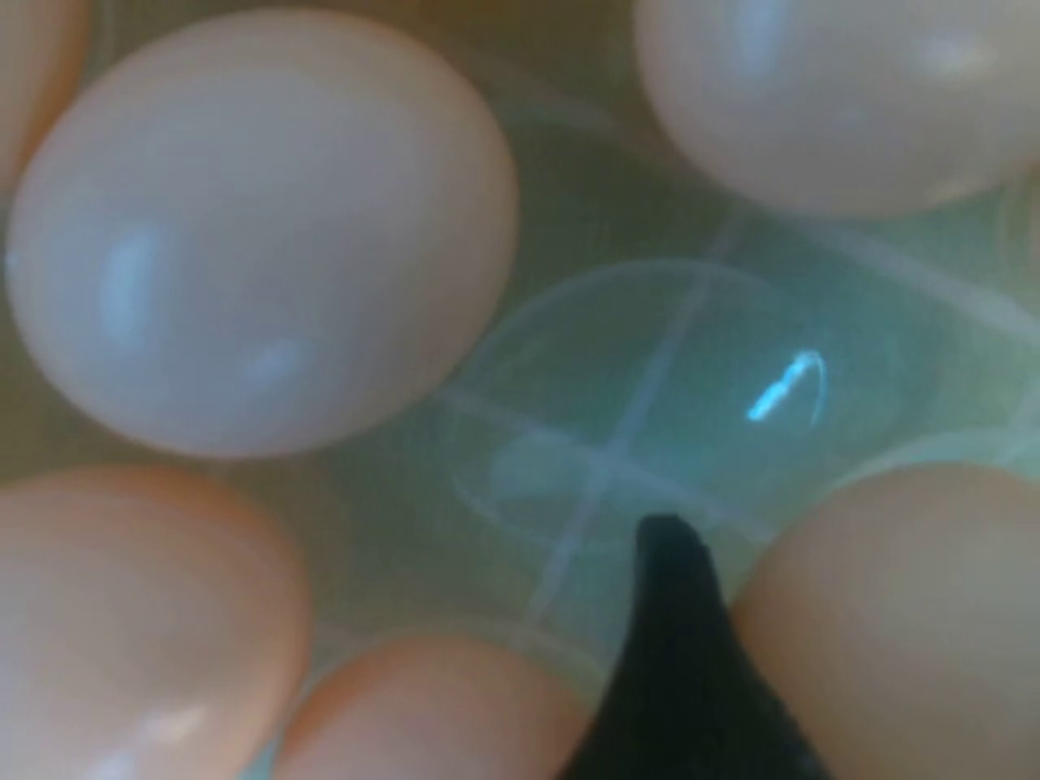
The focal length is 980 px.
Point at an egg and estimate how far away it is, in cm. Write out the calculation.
Location: (265, 220)
Opposite edges: (164, 39), (360, 430)
Size in the image = √((360 - 164)² + (430 - 39)²) = 437 px
True size ≈ 4.6 cm
Distance = focal length × true size / size in the image = 980 × 4.6 / 437 = 10.3 cm
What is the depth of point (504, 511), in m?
0.15
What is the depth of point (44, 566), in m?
0.11
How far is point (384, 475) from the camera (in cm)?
14.6
